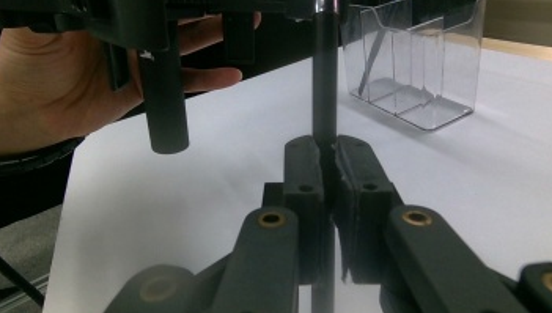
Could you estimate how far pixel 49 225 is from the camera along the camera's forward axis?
4.743ft

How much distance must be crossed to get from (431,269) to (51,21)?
0.479ft

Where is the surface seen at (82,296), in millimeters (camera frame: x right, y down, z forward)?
(-120, 87, 223)

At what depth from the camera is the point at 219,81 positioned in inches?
8.39

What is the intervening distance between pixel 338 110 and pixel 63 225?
270 mm

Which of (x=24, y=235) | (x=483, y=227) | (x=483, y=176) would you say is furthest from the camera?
(x=24, y=235)

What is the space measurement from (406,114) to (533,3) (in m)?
1.380

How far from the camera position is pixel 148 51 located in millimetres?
95

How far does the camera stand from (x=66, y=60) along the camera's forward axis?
0.181 m

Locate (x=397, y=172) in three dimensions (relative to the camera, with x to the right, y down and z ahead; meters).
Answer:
(0.091, 0.012, 0.252)

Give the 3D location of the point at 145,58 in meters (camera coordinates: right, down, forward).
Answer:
(-0.071, -0.054, 0.190)

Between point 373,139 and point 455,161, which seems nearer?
point 455,161

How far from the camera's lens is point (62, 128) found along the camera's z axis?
0.682ft

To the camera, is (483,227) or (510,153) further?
(510,153)

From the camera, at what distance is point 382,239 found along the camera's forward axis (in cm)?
7.4

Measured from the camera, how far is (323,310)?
9.6cm

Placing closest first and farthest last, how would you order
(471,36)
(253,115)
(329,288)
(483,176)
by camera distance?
1. (329,288)
2. (483,176)
3. (471,36)
4. (253,115)

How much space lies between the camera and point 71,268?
24.8 cm

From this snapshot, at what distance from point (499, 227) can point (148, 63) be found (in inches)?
8.65

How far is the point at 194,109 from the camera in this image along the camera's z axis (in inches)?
17.61

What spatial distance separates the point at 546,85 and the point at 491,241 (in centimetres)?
21.5

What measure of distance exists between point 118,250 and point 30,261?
4.385 ft

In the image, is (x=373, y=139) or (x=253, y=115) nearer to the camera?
(x=373, y=139)
